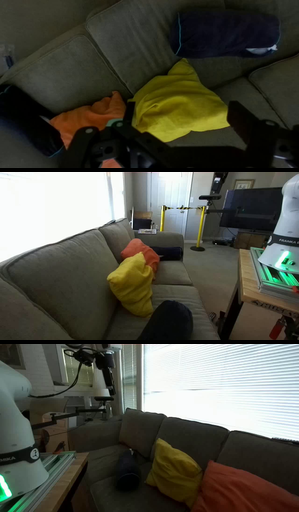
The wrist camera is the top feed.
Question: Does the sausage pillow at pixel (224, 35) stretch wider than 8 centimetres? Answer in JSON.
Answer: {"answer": true}

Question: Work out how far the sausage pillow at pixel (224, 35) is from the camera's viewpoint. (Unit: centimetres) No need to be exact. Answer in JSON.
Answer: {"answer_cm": 62}

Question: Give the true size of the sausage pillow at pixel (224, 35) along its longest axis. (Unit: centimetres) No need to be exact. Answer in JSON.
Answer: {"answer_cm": 40}

